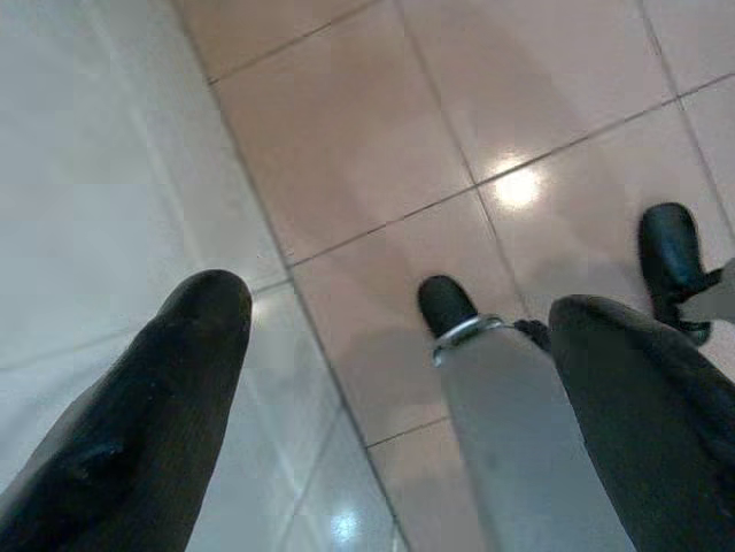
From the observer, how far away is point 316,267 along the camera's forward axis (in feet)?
2.24

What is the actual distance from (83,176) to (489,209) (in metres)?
0.50

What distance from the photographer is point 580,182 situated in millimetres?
644

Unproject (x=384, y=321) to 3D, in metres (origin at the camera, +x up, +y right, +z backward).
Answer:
(-0.069, 0.018, -0.687)

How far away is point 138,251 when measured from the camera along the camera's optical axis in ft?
1.21

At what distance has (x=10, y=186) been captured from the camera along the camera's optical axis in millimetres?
281

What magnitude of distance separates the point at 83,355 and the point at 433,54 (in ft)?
1.86

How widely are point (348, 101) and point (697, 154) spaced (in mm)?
482

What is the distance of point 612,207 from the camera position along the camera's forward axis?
25.22 inches

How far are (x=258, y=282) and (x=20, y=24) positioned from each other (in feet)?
1.09

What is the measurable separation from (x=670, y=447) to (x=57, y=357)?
0.29 m

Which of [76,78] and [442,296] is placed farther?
[442,296]

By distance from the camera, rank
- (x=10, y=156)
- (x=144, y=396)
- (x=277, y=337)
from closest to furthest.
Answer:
(x=144, y=396) < (x=10, y=156) < (x=277, y=337)

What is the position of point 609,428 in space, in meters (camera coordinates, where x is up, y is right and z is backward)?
(-0.027, 0.041, -0.081)

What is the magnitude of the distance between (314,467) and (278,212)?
0.34 meters

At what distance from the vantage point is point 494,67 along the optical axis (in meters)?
0.63

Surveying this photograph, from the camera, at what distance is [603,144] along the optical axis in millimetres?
640

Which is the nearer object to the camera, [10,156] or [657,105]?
[10,156]

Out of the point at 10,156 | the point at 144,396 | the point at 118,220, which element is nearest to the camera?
the point at 144,396

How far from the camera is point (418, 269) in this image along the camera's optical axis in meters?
0.68

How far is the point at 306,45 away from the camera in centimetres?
65.8

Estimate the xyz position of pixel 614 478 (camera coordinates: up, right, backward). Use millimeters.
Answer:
(-35, 42, -80)

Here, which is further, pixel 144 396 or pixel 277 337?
pixel 277 337
